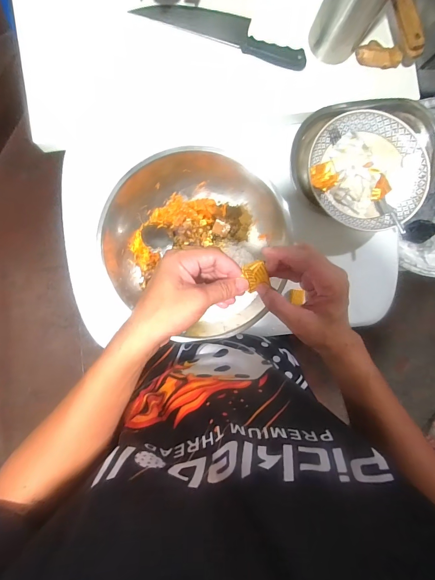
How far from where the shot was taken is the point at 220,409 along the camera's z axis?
0.318 metres

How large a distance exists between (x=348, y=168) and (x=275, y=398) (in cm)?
45.9

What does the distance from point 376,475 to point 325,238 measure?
1.543 feet

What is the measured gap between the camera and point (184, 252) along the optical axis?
1.032 ft

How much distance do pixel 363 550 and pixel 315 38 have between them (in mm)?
695

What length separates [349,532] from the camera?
0.198 m

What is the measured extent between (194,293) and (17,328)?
1.223 m

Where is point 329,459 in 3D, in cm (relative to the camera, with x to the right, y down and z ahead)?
(9.1, 13.7, 26.0)

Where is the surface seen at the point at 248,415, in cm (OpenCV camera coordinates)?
(3.0, 12.3, 31.3)

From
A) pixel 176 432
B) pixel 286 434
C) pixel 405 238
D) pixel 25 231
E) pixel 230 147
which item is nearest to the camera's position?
pixel 286 434

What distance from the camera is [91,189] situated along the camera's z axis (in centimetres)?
61.4

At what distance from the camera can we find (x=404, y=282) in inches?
56.96

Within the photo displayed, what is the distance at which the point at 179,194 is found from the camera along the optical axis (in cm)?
58.7

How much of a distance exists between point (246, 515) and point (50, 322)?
1.275 metres

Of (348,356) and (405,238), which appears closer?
(348,356)

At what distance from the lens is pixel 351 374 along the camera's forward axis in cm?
34.0

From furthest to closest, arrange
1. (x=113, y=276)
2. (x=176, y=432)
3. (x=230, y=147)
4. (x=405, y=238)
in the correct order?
1. (x=405, y=238)
2. (x=230, y=147)
3. (x=113, y=276)
4. (x=176, y=432)

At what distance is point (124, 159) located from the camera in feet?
2.111

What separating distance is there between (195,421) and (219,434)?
4.1cm

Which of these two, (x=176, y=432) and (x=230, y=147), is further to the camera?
(x=230, y=147)

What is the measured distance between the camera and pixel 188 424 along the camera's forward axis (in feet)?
1.063

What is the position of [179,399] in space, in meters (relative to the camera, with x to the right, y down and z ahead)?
(-0.043, 0.124, 0.363)

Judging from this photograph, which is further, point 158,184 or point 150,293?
point 158,184
